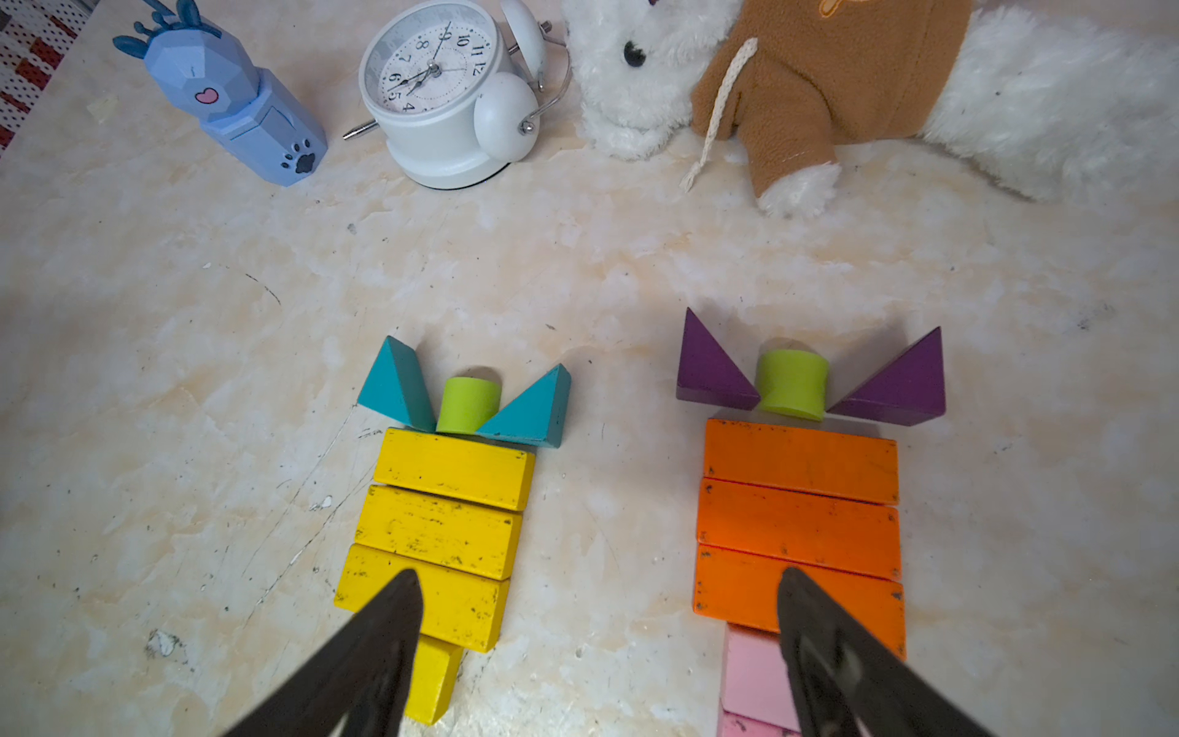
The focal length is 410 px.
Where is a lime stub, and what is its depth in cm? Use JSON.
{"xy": [468, 404], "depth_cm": 24.2}
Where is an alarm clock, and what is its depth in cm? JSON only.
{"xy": [439, 83], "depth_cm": 28.0}
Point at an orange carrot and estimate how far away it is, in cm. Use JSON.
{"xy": [800, 522], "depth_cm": 19.8}
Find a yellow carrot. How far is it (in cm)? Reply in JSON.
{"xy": [439, 530], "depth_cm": 22.4}
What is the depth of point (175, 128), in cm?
38.6
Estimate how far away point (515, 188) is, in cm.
30.1
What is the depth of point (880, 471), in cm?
19.8
